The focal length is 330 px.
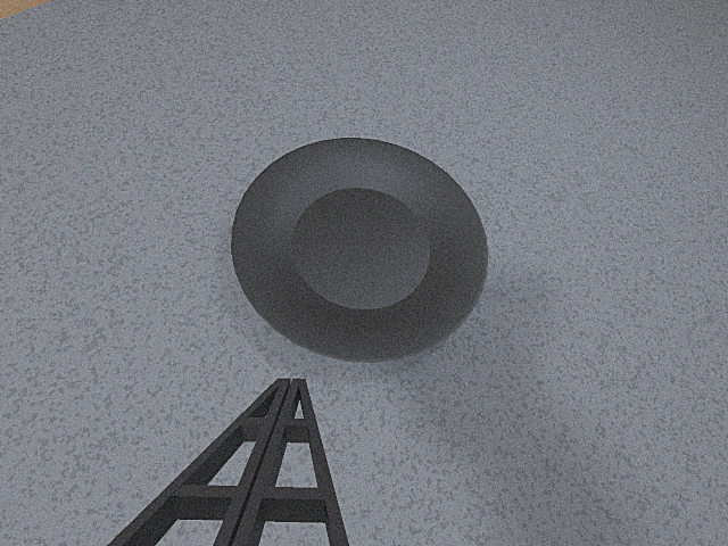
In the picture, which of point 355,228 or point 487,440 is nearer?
point 487,440

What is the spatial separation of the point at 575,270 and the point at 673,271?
0.115 metres

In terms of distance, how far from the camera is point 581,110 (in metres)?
0.448

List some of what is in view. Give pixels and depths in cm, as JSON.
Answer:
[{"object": "plate", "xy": [360, 250], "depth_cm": 31.3}]

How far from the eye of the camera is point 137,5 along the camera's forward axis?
0.431 metres

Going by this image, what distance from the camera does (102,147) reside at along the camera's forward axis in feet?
1.091

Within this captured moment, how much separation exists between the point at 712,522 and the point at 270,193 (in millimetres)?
450

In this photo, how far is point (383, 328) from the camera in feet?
0.907

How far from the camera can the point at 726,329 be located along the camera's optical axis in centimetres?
32.9

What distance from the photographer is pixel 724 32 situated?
0.589 m

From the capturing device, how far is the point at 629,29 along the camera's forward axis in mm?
555

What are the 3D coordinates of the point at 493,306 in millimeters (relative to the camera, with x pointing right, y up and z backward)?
(121, -31, -309)

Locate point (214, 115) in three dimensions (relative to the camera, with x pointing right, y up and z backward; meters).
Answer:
(-0.166, 0.175, -0.367)

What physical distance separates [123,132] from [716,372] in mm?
626

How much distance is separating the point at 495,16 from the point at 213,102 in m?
0.458

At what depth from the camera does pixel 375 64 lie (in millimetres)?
438

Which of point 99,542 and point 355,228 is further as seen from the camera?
point 355,228

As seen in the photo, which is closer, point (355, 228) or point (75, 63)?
point (355, 228)
